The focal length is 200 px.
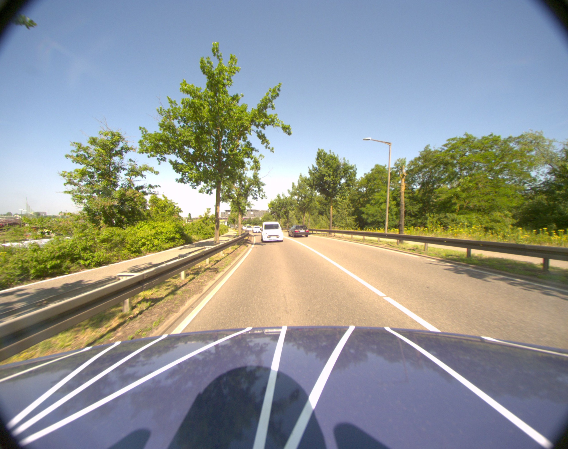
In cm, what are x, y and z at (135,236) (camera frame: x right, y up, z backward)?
(-786, -49, -1044)

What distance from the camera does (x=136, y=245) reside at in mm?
9332

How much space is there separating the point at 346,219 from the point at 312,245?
25394 mm

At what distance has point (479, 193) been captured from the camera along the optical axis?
20.1 metres

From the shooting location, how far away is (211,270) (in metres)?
6.87

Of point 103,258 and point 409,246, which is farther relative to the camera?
point 409,246

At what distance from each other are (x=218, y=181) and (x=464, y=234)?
17.1m

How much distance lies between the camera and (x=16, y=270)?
481cm

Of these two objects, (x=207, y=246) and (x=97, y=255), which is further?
(x=207, y=246)

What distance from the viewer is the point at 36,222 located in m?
9.25

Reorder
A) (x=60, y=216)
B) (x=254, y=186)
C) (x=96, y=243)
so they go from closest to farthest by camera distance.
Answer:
(x=96, y=243) → (x=60, y=216) → (x=254, y=186)

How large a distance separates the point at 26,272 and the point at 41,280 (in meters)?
0.49

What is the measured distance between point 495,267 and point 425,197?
22.6 metres

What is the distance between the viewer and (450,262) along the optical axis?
715 centimetres

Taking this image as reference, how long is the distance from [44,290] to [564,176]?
3255 cm

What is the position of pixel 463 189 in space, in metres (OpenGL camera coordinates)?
(18.73, 3.92, -20.97)

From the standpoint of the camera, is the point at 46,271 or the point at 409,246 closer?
the point at 46,271

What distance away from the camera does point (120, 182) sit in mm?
10704

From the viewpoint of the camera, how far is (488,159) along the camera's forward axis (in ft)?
76.9

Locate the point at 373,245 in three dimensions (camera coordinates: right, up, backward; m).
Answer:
(5.68, -1.19, -12.76)

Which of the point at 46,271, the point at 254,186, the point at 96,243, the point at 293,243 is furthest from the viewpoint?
the point at 254,186

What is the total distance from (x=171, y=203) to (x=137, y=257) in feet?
31.7

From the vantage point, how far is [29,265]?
16.2ft
